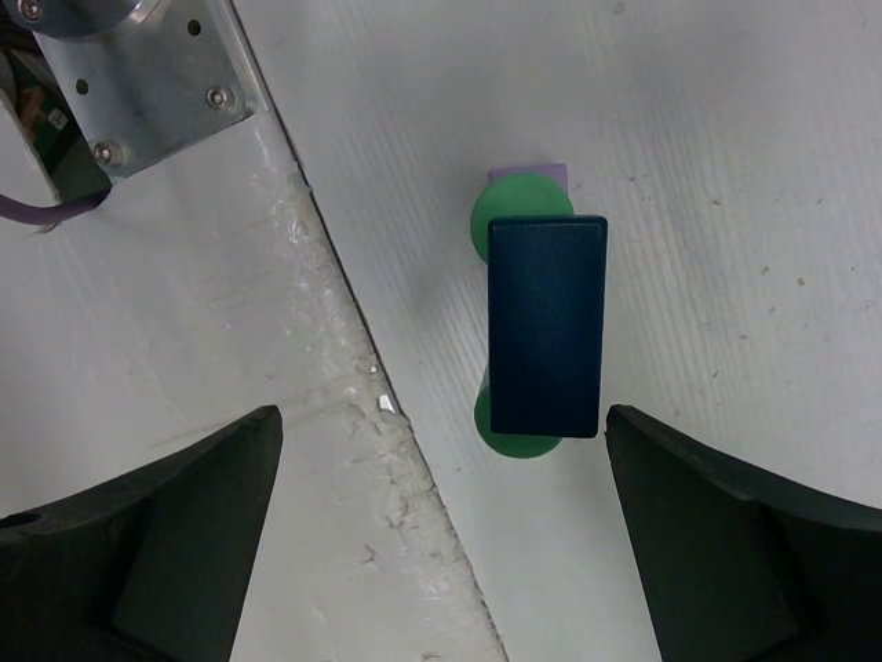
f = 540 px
Figure out whether the dark blue rectangular block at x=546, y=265 lies left or right of the hand. Use a full sentence.

The dark blue rectangular block lies to the gripper's right.

What forward distance along the tool axis separates the fingertips from the dark blue rectangular block? Use centimeters. Use a full sentence.

The forward offset of the dark blue rectangular block from the gripper's fingertips along the approach axis is 2.1 centimeters.

